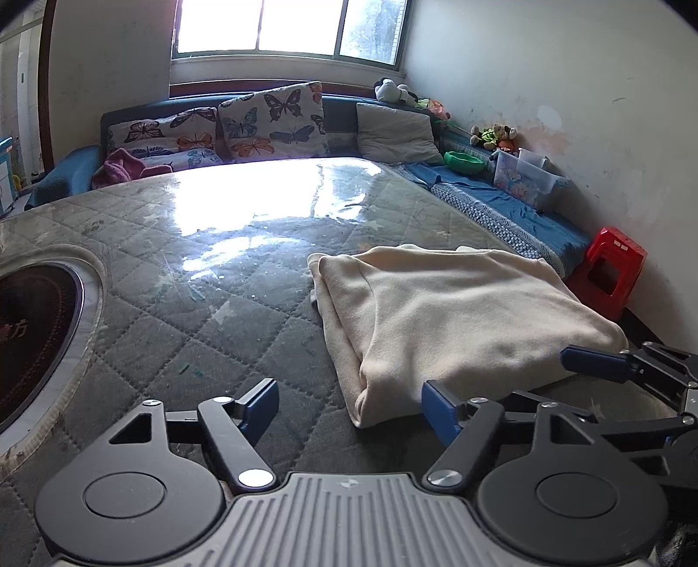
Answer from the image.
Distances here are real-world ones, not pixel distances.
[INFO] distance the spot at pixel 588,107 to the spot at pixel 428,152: 112 cm
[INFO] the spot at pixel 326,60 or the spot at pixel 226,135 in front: the spot at pixel 226,135
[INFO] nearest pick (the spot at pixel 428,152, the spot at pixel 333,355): the spot at pixel 333,355
